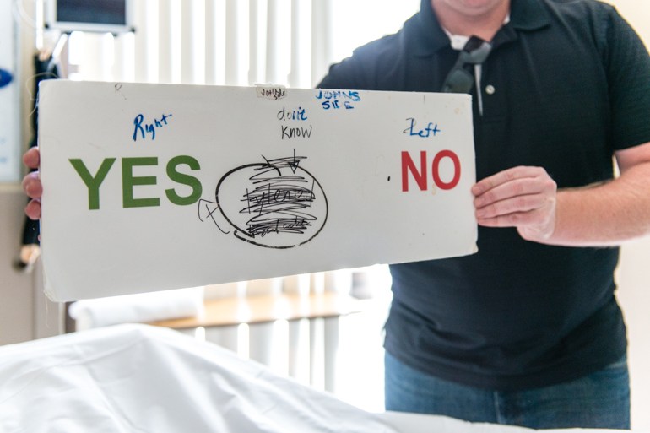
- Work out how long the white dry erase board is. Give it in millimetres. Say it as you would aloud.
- Five hundred sixty millimetres.
